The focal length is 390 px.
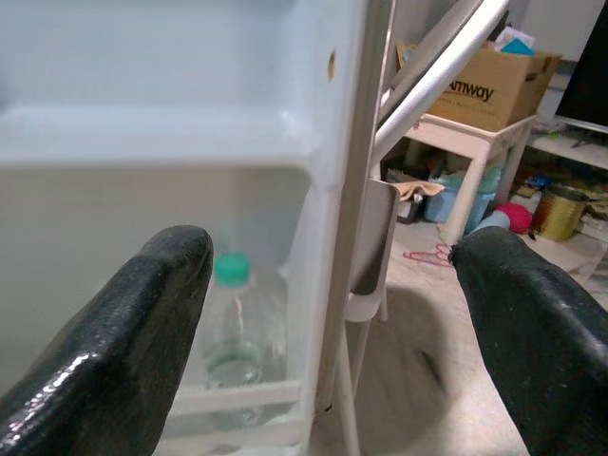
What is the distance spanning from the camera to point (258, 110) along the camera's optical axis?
0.876ft

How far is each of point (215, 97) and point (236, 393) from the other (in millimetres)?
245

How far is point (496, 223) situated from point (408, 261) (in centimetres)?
37.9

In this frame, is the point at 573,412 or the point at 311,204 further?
the point at 311,204

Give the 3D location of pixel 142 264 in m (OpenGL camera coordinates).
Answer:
(-0.030, -0.008, -0.071)

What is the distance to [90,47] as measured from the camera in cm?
23.3

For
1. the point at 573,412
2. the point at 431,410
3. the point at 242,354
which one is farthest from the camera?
the point at 431,410

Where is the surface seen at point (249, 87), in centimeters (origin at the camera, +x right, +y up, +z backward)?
(-3.7, 9.3, -26.0)

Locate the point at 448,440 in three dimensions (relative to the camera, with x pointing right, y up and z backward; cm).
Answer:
(29.7, -44.1, -77.5)

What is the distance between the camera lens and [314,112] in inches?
9.51

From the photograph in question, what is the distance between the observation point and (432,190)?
1.358 metres

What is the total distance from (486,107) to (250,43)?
1180mm

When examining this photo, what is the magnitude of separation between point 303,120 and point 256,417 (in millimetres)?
267

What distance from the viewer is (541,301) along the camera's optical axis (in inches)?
2.66

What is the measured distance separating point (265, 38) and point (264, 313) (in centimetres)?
22.1

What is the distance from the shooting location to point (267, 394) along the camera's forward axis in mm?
335

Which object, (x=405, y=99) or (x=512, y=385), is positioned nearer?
(x=512, y=385)

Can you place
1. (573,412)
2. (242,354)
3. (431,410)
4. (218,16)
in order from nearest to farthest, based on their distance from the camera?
1. (573,412)
2. (218,16)
3. (242,354)
4. (431,410)

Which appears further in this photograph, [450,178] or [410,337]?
[450,178]

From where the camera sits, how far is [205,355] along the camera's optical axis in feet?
1.225

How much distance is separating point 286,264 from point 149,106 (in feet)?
0.523

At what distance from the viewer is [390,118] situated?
0.378 meters

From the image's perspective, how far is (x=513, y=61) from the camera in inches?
44.63
